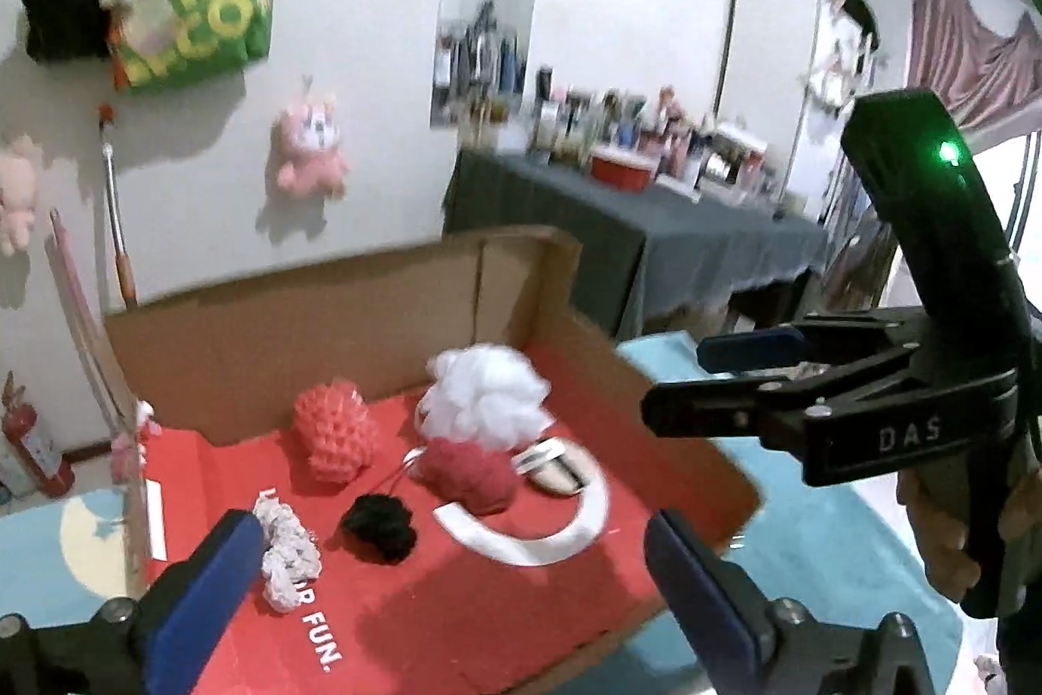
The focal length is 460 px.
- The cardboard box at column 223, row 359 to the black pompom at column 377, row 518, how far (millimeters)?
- 152 millimeters
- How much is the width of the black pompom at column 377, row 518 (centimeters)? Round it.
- 4 centimeters
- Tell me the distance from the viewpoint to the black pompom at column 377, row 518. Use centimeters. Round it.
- 26 centimeters
